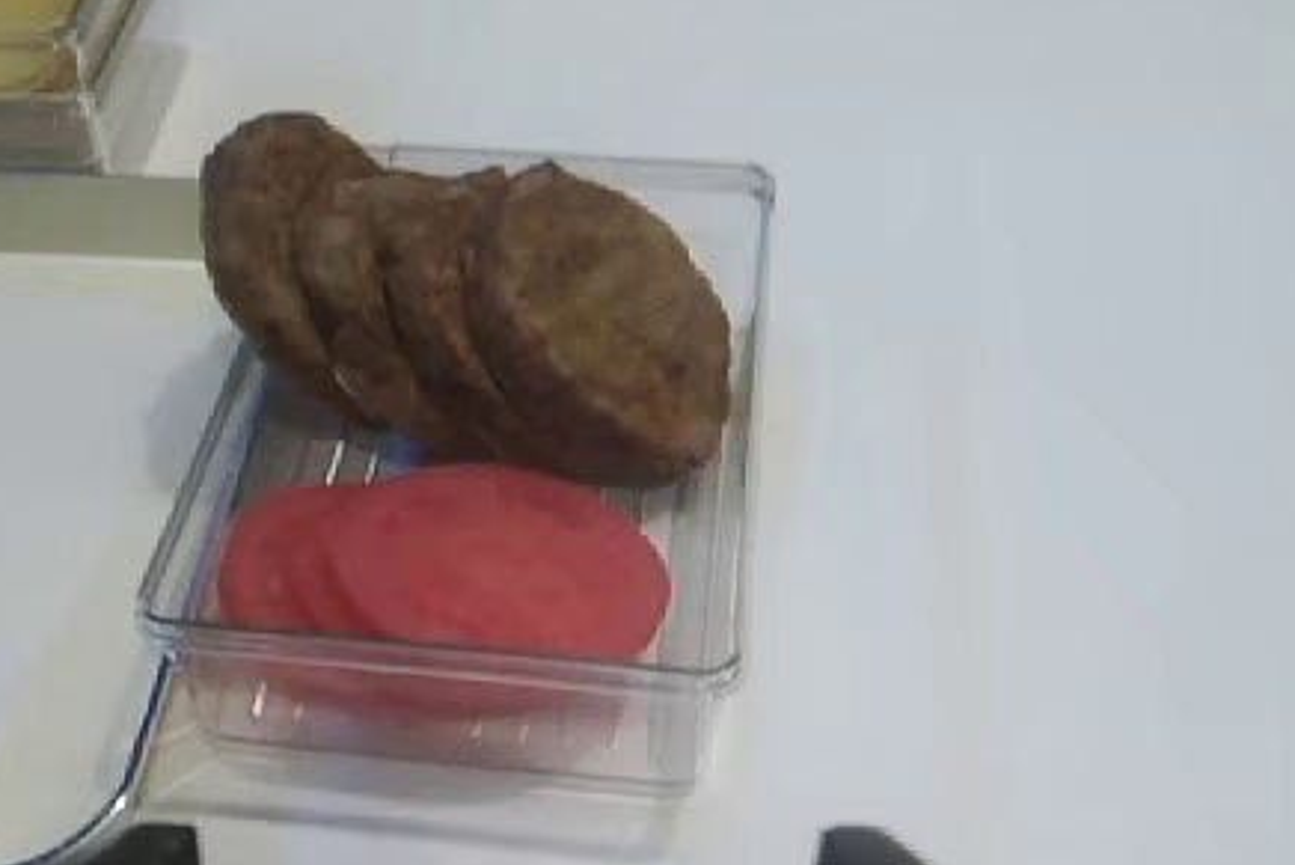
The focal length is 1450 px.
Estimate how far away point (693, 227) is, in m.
0.429
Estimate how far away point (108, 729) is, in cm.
35.2
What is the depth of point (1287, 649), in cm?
36.2
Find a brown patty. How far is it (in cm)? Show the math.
Position in the image: (601, 328)
Endpoints: (522, 173), (673, 476)
Span in the image = sqrt((673 - 522)^2 + (476 - 173)^2) = 339 px
Real span: about 9.1 cm
Distance = focal length * real span / span in the image = 1450 * 9.1 / 339 = 38.9 cm
